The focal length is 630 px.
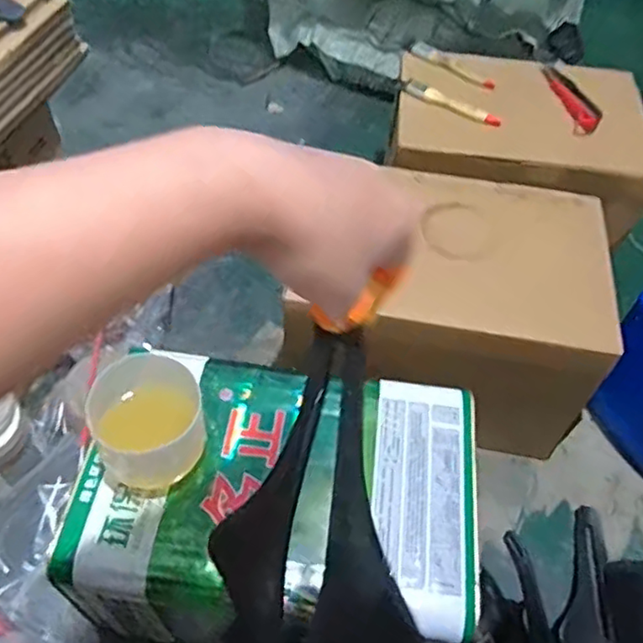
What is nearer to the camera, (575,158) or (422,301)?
(422,301)

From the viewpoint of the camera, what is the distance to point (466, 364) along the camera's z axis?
0.69 meters

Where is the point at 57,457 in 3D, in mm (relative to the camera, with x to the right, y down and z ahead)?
(-310, 160, 735)

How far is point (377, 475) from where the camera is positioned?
1.841 ft

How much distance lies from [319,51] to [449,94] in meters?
0.50

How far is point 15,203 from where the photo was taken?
20.2cm

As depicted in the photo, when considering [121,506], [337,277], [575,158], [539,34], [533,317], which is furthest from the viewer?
[539,34]

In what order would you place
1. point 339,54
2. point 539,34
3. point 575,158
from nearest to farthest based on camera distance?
point 575,158 < point 539,34 < point 339,54

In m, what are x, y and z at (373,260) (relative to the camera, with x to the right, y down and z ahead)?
(0.024, -0.028, 0.289)

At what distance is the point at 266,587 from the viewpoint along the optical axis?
685mm

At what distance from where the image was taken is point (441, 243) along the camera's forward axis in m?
0.71

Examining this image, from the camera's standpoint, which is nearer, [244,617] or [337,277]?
[337,277]

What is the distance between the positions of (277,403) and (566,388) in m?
0.32

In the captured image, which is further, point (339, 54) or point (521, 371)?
point (339, 54)

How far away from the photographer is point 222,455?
56.5 centimetres

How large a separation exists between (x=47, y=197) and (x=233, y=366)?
1.439 ft

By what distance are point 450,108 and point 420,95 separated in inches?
1.86

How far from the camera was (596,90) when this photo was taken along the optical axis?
2.917ft

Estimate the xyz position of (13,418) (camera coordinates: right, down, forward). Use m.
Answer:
(-0.332, 0.104, 0.674)

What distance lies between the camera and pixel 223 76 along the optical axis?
4.432 feet

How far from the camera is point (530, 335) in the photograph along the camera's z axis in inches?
25.87

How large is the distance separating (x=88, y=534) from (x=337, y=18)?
3.680ft

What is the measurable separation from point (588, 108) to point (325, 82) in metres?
0.62
